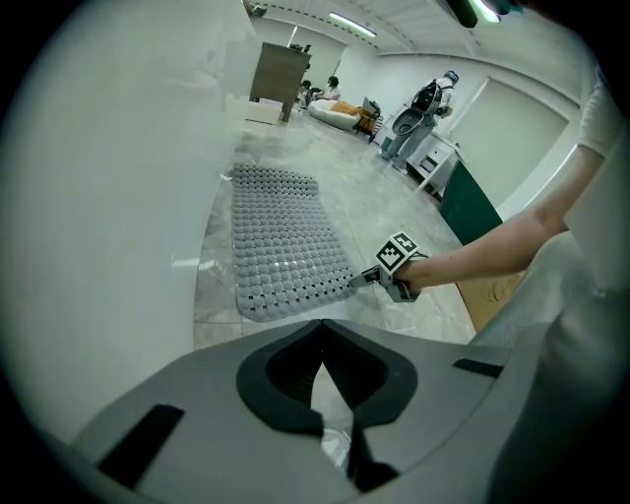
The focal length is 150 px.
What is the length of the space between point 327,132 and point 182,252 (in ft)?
6.987

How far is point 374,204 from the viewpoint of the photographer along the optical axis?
868mm

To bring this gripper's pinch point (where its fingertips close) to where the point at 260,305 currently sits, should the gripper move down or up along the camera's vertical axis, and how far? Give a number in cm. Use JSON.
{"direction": "down", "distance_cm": 8.0}

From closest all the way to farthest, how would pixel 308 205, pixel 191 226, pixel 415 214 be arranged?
pixel 191 226
pixel 308 205
pixel 415 214

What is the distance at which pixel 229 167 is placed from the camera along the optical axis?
0.567 meters

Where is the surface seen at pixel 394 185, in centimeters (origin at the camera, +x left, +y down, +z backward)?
(-75.9, -63.9, -132.4)

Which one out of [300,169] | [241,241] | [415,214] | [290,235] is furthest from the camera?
[415,214]

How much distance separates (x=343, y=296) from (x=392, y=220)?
652 millimetres

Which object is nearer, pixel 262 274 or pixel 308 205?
pixel 262 274

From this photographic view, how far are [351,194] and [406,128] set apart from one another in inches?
72.91

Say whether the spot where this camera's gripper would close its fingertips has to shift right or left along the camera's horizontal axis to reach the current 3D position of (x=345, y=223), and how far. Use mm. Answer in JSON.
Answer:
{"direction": "right", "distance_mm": 109}

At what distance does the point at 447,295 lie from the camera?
25.97 inches

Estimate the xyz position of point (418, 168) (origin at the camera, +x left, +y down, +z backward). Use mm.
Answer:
(-1675, -1346, -2020)

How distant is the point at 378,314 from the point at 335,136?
208.5cm

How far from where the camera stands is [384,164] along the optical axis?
5.725 feet

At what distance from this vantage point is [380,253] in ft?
1.108

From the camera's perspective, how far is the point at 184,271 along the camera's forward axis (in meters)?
0.245

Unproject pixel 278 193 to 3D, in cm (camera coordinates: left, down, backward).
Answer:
(16.2, -22.8, -57.1)

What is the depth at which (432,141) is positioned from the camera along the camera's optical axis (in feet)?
5.456

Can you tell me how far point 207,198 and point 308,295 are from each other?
1.356 ft

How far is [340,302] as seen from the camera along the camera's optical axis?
41.4 cm

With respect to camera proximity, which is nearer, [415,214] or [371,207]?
[371,207]

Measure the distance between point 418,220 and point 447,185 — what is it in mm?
1179

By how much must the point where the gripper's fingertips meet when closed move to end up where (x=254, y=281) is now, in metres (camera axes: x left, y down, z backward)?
(0.168, 0.026, -0.245)

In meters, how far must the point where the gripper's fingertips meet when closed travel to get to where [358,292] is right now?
0.378

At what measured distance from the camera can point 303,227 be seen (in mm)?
523

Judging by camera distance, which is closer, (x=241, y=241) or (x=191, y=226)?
(x=191, y=226)
